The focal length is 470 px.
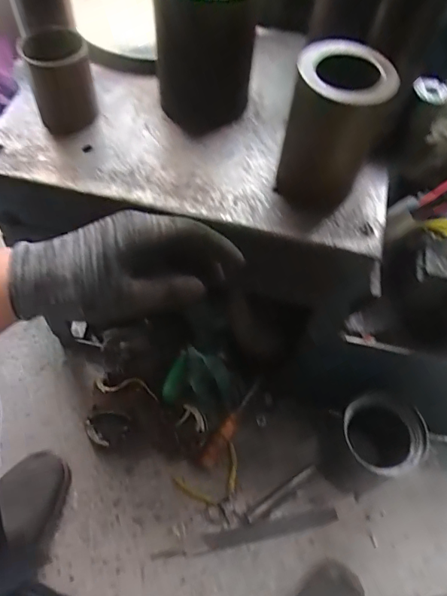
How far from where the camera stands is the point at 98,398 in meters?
0.756

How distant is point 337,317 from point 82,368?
1.528 ft

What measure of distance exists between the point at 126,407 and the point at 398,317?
1.432 ft

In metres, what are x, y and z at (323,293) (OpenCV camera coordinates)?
(0.119, -0.006, 0.556)

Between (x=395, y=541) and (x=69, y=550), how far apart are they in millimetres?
510

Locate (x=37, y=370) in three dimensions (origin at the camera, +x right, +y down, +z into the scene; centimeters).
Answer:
(-33.9, 13.2, 84.8)

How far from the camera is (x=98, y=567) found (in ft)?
2.318

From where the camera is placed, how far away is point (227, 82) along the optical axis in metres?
0.539

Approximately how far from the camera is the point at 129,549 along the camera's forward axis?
714 mm

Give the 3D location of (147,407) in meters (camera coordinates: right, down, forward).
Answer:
(-0.121, 0.175, 0.746)

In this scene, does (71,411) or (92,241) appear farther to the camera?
(71,411)

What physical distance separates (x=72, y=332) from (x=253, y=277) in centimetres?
45.9

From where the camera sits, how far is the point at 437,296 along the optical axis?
0.599 meters

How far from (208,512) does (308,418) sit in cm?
22.3

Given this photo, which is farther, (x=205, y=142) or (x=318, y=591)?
(x=318, y=591)

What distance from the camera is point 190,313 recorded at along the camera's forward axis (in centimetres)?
78.1

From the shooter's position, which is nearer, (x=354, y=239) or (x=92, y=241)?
(x=92, y=241)

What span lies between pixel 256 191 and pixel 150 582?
22.98 inches

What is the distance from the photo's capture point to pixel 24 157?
1.774 feet

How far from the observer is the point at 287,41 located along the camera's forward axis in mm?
610

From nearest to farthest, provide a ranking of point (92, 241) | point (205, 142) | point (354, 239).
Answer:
point (92, 241) → point (354, 239) → point (205, 142)

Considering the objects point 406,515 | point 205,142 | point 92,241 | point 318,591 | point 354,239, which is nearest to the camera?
point 92,241

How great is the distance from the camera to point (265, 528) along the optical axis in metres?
0.743
